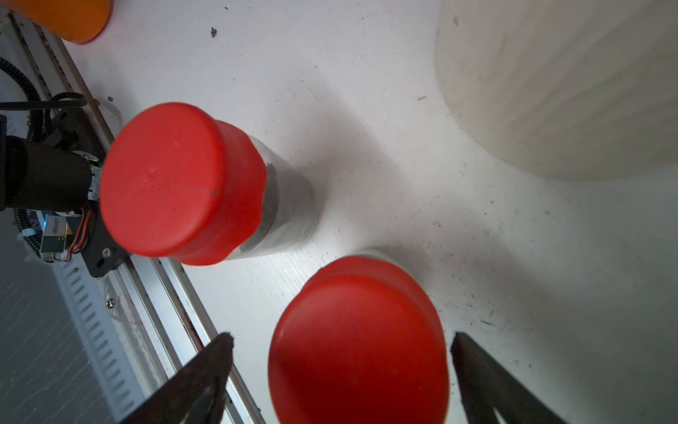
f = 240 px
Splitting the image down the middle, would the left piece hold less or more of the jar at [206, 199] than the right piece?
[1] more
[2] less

1

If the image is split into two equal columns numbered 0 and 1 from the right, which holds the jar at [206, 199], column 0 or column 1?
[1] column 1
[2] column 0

1

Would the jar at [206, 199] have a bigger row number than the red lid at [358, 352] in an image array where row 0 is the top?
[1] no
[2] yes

1

